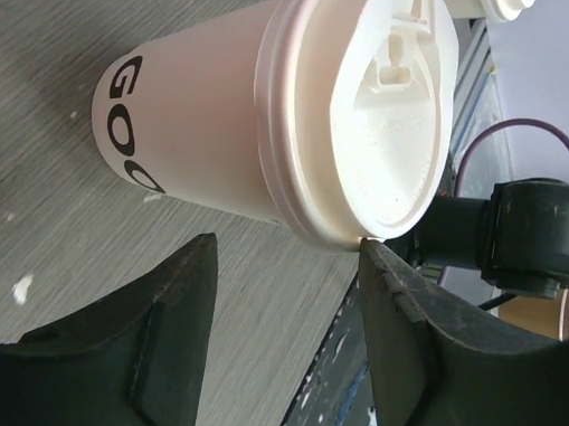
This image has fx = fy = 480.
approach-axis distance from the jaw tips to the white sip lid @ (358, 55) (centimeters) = 2.2
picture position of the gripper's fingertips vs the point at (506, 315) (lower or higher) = higher
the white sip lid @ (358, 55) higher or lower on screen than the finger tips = higher
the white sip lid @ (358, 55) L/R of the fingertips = right
